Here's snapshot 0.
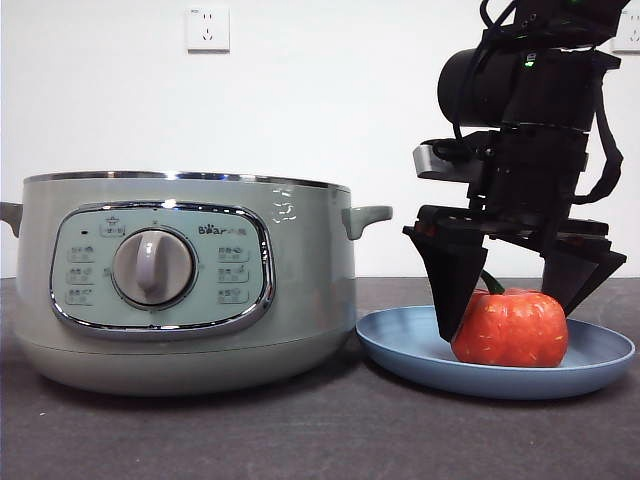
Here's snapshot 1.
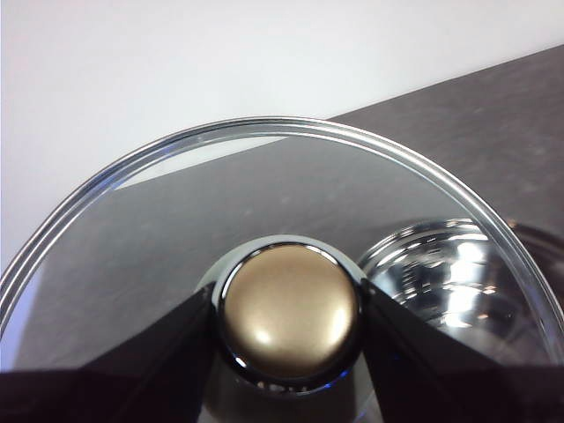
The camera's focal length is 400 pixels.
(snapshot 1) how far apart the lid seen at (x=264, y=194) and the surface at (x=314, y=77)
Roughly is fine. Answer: 24 cm
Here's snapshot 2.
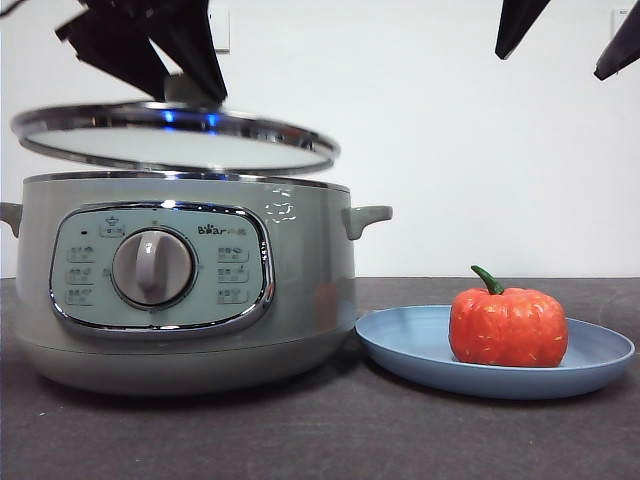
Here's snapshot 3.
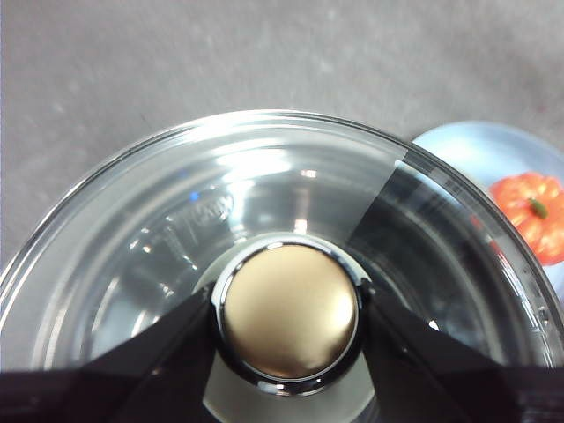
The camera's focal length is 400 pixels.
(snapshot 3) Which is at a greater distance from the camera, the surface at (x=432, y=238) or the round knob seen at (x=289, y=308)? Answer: The surface at (x=432, y=238)
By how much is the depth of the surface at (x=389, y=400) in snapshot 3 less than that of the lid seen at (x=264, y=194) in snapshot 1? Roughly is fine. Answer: 62 cm
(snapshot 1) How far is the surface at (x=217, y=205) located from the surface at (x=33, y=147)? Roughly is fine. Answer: 36 cm
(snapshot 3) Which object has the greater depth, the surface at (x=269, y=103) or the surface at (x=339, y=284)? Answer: The surface at (x=269, y=103)
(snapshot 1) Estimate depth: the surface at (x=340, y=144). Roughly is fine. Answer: 17 cm
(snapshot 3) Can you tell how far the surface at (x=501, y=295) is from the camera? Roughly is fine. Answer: 17 cm
